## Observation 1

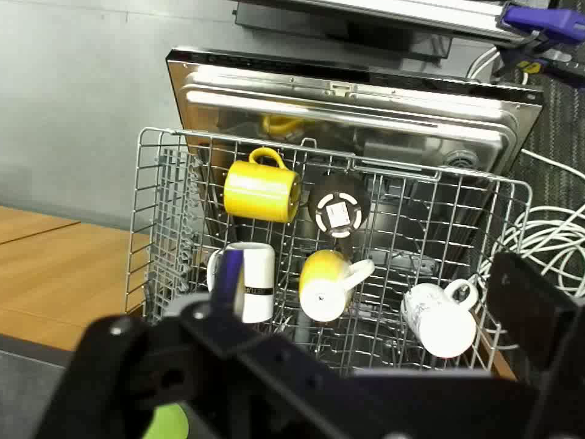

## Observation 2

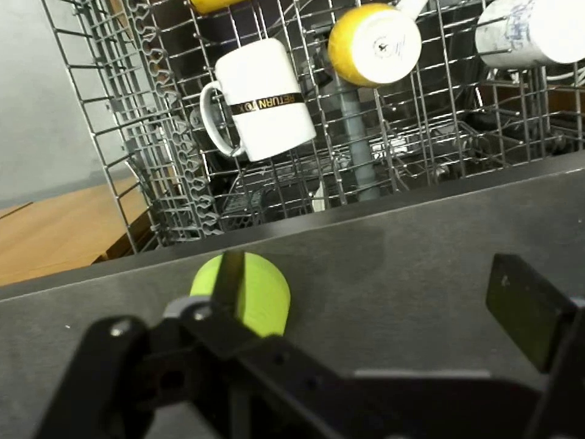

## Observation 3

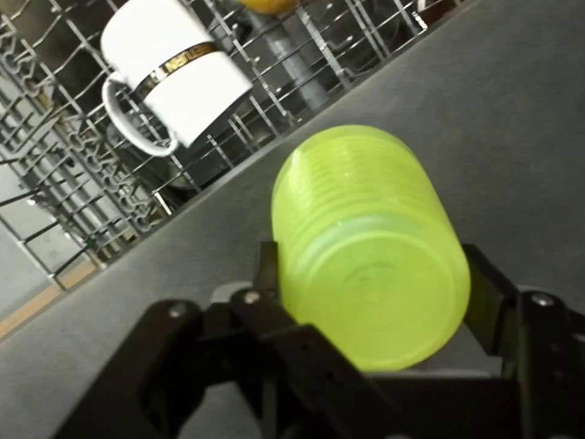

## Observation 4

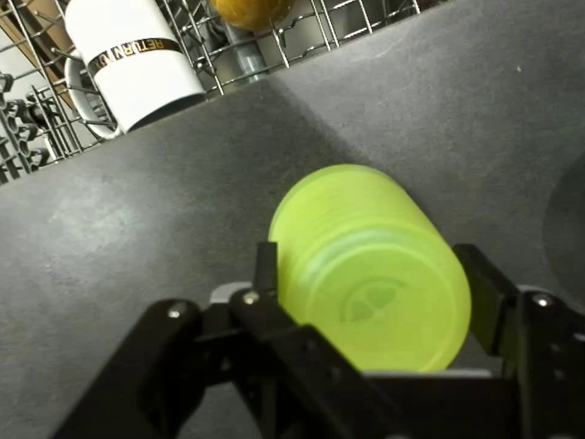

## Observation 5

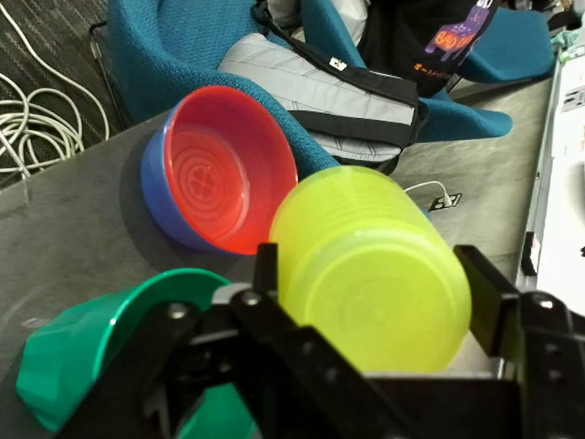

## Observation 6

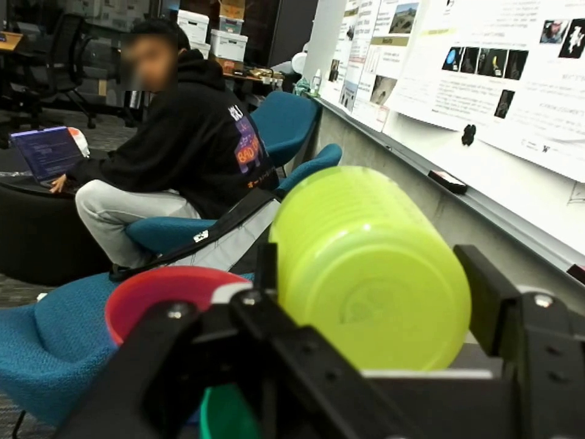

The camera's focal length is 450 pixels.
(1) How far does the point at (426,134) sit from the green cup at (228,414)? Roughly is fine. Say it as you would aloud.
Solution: one hundred thirty-eight centimetres
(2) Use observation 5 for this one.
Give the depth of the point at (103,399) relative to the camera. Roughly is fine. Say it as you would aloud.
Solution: eight centimetres
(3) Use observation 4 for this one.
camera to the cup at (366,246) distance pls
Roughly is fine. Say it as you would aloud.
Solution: thirteen centimetres
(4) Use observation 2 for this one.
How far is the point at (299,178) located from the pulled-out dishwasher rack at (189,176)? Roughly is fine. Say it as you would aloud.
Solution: sixteen centimetres
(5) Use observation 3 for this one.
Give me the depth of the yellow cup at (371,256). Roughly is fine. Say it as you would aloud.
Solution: thirteen centimetres
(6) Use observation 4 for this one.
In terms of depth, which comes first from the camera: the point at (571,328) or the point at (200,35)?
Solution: the point at (571,328)
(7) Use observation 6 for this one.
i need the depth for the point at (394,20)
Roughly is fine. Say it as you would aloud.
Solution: one hundred eighty-six centimetres
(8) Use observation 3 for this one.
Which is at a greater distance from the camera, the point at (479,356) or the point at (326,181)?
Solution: the point at (479,356)
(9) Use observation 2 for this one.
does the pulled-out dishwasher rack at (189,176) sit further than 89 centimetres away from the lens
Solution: nope
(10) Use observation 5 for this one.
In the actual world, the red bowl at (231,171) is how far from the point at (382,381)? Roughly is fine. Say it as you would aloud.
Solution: twenty-eight centimetres
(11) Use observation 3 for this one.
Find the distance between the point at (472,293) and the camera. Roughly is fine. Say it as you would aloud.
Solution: fifteen centimetres
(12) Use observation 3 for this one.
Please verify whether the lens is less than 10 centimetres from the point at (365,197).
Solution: nope
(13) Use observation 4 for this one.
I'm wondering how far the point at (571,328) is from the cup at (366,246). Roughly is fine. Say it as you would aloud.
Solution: five centimetres
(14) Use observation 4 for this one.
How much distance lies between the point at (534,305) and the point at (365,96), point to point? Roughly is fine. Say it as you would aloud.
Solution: twelve centimetres
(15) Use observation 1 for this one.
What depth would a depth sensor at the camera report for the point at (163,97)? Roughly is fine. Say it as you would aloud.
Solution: one hundred thirty-eight centimetres
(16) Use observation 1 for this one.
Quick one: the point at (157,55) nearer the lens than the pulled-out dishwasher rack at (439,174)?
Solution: nope
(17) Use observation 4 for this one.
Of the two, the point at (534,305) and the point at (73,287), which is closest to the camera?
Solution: the point at (534,305)
